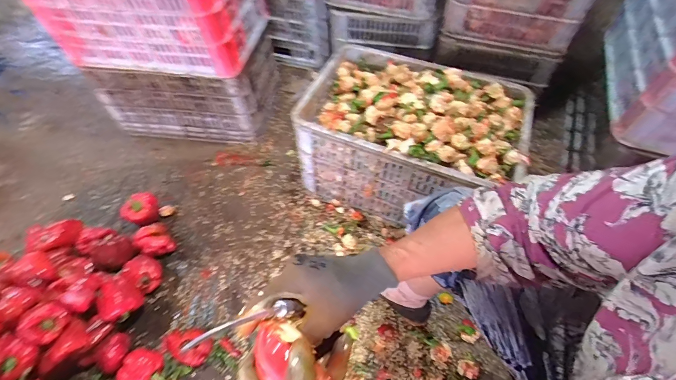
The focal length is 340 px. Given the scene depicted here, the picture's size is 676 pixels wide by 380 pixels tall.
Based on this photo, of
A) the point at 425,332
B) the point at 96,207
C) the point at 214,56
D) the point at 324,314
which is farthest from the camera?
the point at 96,207

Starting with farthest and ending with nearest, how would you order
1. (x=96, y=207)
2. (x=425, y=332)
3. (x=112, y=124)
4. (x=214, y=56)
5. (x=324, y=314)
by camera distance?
(x=112, y=124) → (x=96, y=207) → (x=214, y=56) → (x=425, y=332) → (x=324, y=314)

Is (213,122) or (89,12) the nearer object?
(89,12)

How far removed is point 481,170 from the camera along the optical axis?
70.3 cm

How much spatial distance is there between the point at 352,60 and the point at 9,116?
1.29 m

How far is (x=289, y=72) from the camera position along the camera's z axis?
4.551 ft

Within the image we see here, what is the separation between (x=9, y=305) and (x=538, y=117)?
1.52m

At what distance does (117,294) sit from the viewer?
30.20 inches

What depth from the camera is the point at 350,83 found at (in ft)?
3.08

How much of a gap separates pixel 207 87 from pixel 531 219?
93.7cm

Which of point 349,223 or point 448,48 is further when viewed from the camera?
point 448,48

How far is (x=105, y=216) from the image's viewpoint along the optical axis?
100.5 centimetres

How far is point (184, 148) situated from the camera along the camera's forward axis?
3.781 ft

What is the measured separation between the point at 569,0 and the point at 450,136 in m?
0.50

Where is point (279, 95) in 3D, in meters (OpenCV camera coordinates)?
(-0.226, -0.365, 1.322)

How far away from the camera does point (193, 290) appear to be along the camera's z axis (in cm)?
86.4

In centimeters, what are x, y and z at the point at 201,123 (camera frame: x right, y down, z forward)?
(-45.3, -22.2, 114.6)

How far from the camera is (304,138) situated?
84.9cm

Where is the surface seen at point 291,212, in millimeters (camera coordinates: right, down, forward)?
(-136, 67, 1004)

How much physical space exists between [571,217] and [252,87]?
0.97 metres

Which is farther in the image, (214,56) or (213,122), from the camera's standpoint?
(213,122)

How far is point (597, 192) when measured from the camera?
0.936 feet

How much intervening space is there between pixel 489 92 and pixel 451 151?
10.63 inches
